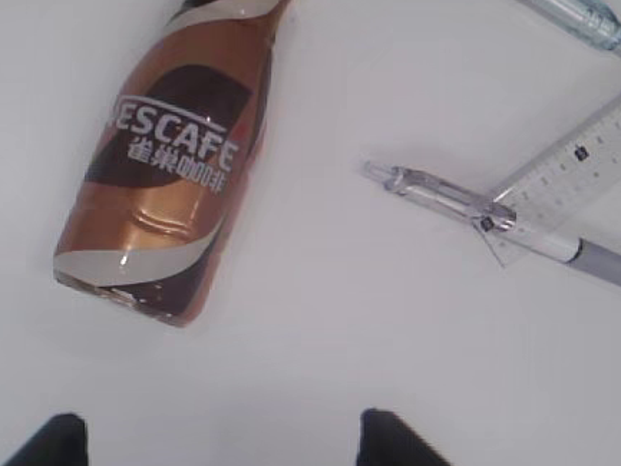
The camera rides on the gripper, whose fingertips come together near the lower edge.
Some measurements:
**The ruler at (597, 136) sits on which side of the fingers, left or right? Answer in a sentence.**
From the hand's current position, the ruler at (597, 136) is to the right.

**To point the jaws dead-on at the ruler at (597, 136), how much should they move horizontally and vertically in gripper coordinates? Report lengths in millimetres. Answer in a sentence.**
In the gripper's own frame, pointing the fingers straight at the ruler at (597, 136) calls for a shift of 158 millimetres right and 21 millimetres up.

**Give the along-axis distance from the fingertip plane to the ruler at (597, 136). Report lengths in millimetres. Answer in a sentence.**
Projected onto the approach axis, the distance from the fingertips to the ruler at (597, 136) comes to 198 millimetres.

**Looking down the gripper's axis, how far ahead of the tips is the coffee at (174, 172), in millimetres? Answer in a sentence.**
In the pointing direction, the distance still to close between the jaws and the coffee at (174, 172) is 132 millimetres.

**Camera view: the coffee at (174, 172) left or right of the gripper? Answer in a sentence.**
Relative to the gripper, the coffee at (174, 172) is on the left.

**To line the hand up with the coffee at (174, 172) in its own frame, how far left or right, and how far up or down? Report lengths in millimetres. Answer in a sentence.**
In the end effector's frame, pointing the fingers straight at the coffee at (174, 172) calls for a shift of 15 millimetres left and 21 millimetres up.

